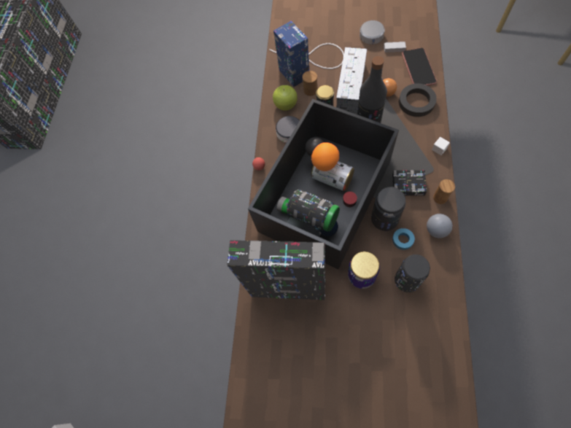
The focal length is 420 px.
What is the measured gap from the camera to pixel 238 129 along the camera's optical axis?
7.479 feet

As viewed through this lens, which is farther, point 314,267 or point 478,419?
point 478,419

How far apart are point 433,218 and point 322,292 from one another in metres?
0.37

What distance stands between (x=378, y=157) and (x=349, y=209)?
19.3 centimetres

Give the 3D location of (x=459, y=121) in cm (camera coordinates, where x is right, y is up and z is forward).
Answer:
(91.0, 48.5, 217.3)

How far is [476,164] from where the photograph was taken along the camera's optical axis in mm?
2067

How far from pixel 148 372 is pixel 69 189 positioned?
3.540 ft

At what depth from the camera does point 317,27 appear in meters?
1.52

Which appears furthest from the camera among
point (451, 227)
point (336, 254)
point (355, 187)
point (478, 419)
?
point (478, 419)

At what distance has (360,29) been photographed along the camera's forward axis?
145.9 cm

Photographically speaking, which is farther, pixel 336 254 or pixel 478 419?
pixel 478 419

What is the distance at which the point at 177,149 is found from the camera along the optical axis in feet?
7.42

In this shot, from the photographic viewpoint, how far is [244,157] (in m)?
2.20

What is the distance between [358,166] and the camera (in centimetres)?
127.7

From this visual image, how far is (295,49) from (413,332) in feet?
2.93

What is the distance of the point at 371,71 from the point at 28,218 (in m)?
1.95

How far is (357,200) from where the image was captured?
1232 millimetres

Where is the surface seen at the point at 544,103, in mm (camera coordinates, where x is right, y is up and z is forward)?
(1354, 576, 2169)

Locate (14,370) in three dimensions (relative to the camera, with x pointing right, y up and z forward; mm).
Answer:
(-1218, -703, 1871)

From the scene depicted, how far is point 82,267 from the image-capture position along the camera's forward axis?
6.689ft

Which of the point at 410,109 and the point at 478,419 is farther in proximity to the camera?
the point at 478,419

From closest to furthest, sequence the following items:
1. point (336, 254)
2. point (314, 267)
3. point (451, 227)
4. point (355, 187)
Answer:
point (314, 267) < point (336, 254) < point (451, 227) < point (355, 187)

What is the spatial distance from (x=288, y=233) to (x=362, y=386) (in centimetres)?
42.5
